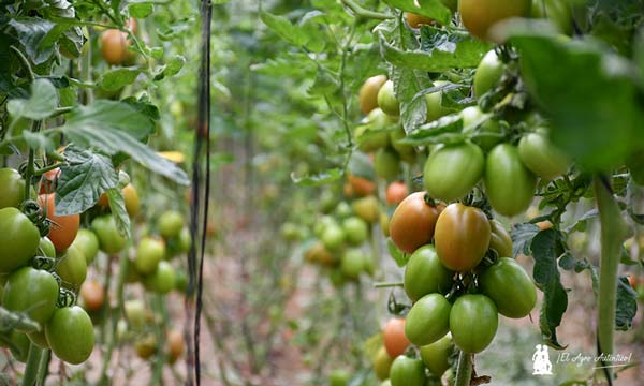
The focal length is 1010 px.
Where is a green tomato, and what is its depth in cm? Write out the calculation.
Position in the image: (508, 181)
Edge pixels: (500, 145), (515, 213)
Span in pixels = √((515 − 500)² + (213 − 145)²) = 70 px
True span ≈ 5.9 cm
Distance from the camera = focal length × true span ÷ span in pixels = 1010 × 5.9 ÷ 70 = 85.1 cm
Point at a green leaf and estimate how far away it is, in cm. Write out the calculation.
Position in the image: (119, 135)
Edge pixels: (73, 110), (188, 179)
Span in pixels = √((188 − 73)² + (179 − 110)²) = 134 px
True span ≈ 11.7 cm
Distance from the camera = focal length × true span ÷ span in pixels = 1010 × 11.7 ÷ 134 = 88.2 cm
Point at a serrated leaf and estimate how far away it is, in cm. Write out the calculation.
Position in the image: (549, 282)
Edge pixels: (545, 231), (554, 346)
Span in pixels = √((554 − 545)² + (346 − 231)²) = 115 px
True span ≈ 12.0 cm
Distance from the camera = focal length × true span ÷ span in pixels = 1010 × 12.0 ÷ 115 = 105.4 cm
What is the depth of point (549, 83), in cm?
71.2
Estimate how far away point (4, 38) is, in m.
1.02
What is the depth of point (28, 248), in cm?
97.9
